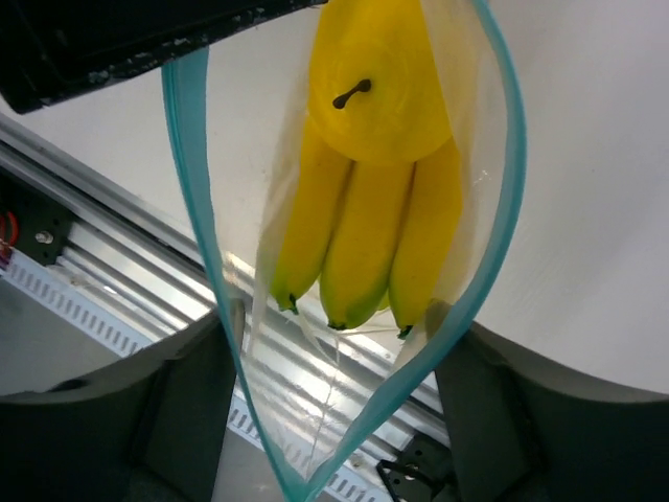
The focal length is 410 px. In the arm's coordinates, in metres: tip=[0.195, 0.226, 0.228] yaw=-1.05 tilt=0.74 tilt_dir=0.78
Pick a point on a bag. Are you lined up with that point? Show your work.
Bag: pixel (256, 122)
Spot straight below the gripper: (352, 286)
Gap right in the image ~ -0.122 m
Gap up in the image ~ 0.101 m
Image right, in the arm's axes = (cos(yaw), sin(yaw)) = (cos(-1.05), sin(-1.05)) = (0.498, -0.867)
Image up, in the arm's axes = (-sin(yaw), cos(yaw)) = (0.867, 0.498)
Move = gap right * image right + gap up * image up = -0.122 * (0.498, -0.867) + 0.101 * (0.867, 0.498) = (0.027, 0.156) m
New position = tip + move = (0.195, 0.226) + (0.027, 0.156) = (0.222, 0.382) m
Length of the move = sqrt(0.027**2 + 0.156**2) = 0.158 m
Lined up (within 0.02 m)? 0.158 >= 0.02, so no
